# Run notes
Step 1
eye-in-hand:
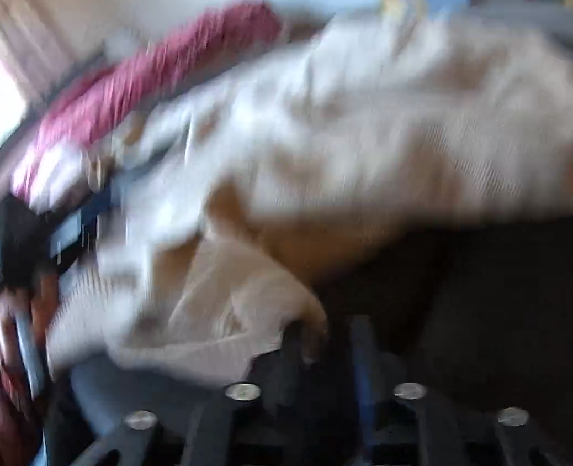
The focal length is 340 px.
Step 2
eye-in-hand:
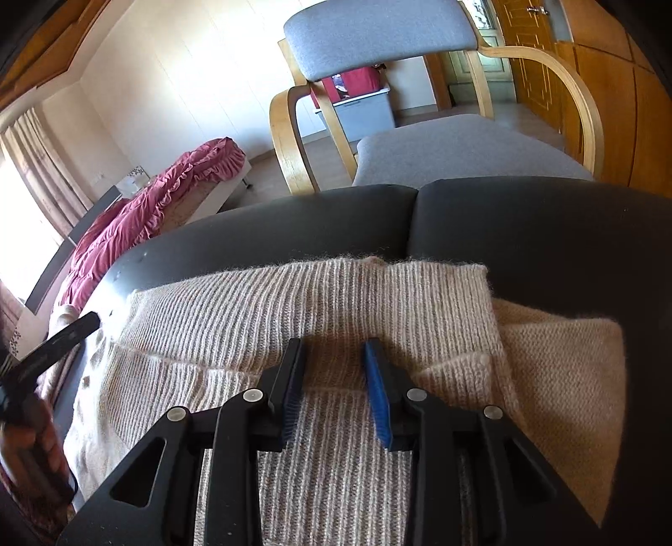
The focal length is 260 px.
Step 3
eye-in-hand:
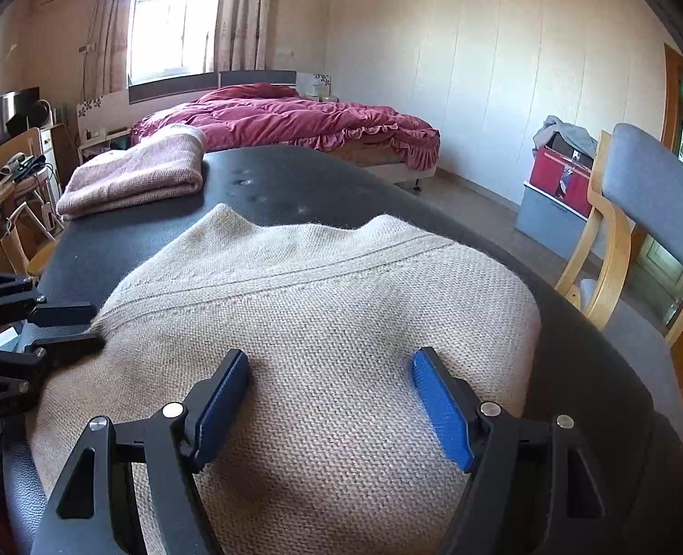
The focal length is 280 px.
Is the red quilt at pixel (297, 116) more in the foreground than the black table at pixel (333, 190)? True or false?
false

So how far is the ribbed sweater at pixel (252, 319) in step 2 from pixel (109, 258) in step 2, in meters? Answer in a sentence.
The ribbed sweater at pixel (252, 319) in step 2 and pixel (109, 258) in step 2 are 1.190m apart.

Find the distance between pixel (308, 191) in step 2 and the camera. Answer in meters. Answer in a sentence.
In camera coordinates, pixel (308, 191) in step 2 has a depth of 0.319m.

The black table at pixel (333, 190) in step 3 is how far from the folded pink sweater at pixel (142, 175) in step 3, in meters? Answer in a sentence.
The 3D distance between the folded pink sweater at pixel (142, 175) in step 3 and the black table at pixel (333, 190) in step 3 comes to 0.285m.

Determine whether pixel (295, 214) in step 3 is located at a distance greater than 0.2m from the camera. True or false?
true

